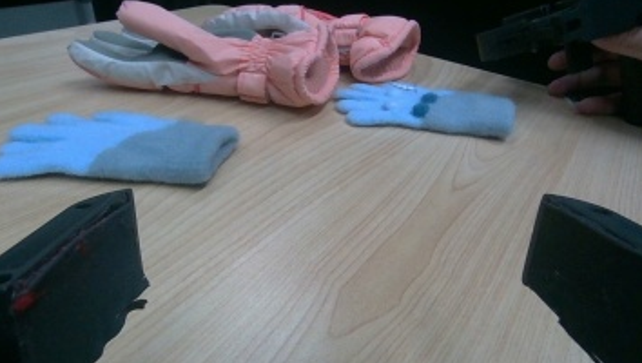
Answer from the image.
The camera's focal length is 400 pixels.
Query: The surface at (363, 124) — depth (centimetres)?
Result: About 29.6 centimetres
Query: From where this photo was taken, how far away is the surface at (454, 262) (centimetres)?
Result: About 18.6 centimetres
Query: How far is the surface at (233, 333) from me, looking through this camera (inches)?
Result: About 5.6 inches
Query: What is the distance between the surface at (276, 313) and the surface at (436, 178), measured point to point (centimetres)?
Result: About 13.9 centimetres
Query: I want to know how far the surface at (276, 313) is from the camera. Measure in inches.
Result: About 6.0 inches
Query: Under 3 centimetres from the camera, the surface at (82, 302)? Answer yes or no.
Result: No
